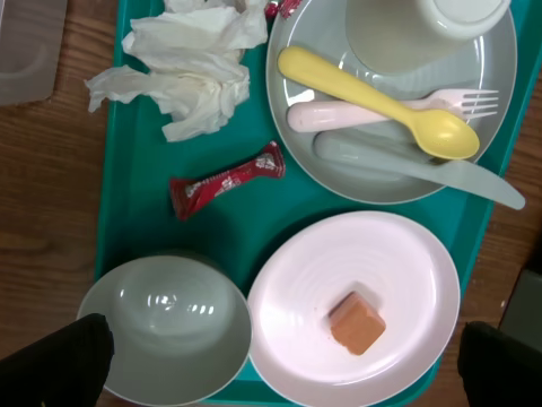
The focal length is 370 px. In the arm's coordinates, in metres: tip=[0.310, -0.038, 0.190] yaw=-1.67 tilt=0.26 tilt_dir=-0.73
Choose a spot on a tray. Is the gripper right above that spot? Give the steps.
Tray: pixel (248, 221)
Going straight down, the gripper lands at: (245, 187)
Offset right in the image ≈ 0.003 m
Offset up in the image ≈ -0.027 m
Image right, in the arm's axes = (cos(yaw), sin(yaw)) = (cos(-1.67), sin(-1.67)) = (-0.099, -0.995)
Image up, in the arm's axes = (-sin(yaw), cos(yaw)) = (0.995, -0.099)
Move = offset right × image right + offset up × image up = 0.003 × (-0.099, -0.995) + (-0.027) × (0.995, -0.099) = (-0.027, 0.000) m
Target = tip + move = (0.310, -0.038) + (-0.027, 0.000) = (0.283, -0.038) m
Distance to move = √((-0.027)² + 0.000²) = 0.027 m
Lined up (within 0.02 m)? 0.027 ≥ 0.02, so no
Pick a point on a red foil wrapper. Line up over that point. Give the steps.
Red foil wrapper: pixel (191, 192)
Going straight down, the gripper lands at: (245, 187)
Offset right in the image ≈ -0.038 m
Offset up in the image ≈ 0.001 m
Image right, in the arm's axes = (cos(yaw), sin(yaw)) = (cos(-1.67), sin(-1.67)) = (-0.099, -0.995)
Image up, in the arm's axes = (-sin(yaw), cos(yaw)) = (0.995, -0.099)
Move = offset right × image right + offset up × image up = -0.038 × (-0.099, -0.995) + 0.001 × (0.995, -0.099) = (0.005, 0.038) m
Target = tip + move = (0.310, -0.038) + (0.005, 0.038) = (0.315, 0.000) m
Distance to move = √(0.005² + 0.038²) = 0.038 m
Lined up before the move (within 0.02 m)? 0.038 ≥ 0.02, so no
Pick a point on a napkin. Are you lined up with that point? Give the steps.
Napkin: pixel (189, 43)
Going straight down, the gripper lands at: (245, 187)
Offset right in the image ≈ -0.033 m
Offset up in the image ≈ 0.093 m
Image right, in the arm's axes = (cos(yaw), sin(yaw)) = (cos(-1.67), sin(-1.67)) = (-0.099, -0.995)
Image up, in the arm's axes = (-sin(yaw), cos(yaw)) = (0.995, -0.099)
Move = offset right × image right + offset up × image up = -0.033 × (-0.099, -0.995) + 0.093 × (0.995, -0.099) = (0.096, 0.024) m
Target = tip + move = (0.310, -0.038) + (0.096, 0.024) = (0.406, -0.014) m
Distance to move = √(0.096² + 0.024²) = 0.099 m
Lined up (within 0.02 m)? 0.099 ≥ 0.02, so no
